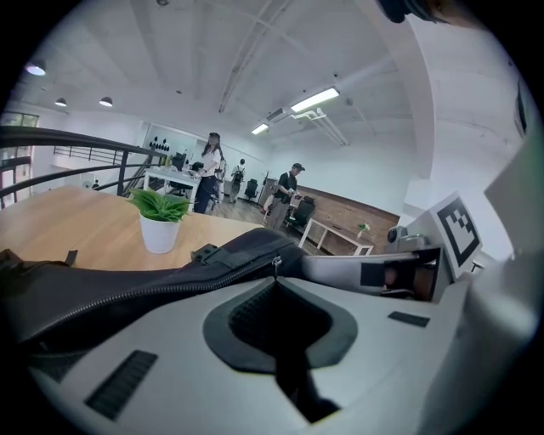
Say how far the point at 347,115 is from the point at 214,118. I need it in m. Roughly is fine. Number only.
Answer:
4.8
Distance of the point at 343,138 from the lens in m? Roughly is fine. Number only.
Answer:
2.6
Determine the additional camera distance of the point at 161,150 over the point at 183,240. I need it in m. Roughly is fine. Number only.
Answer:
3.7
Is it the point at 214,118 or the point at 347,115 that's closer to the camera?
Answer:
point at 347,115
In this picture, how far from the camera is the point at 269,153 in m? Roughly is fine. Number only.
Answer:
5.5
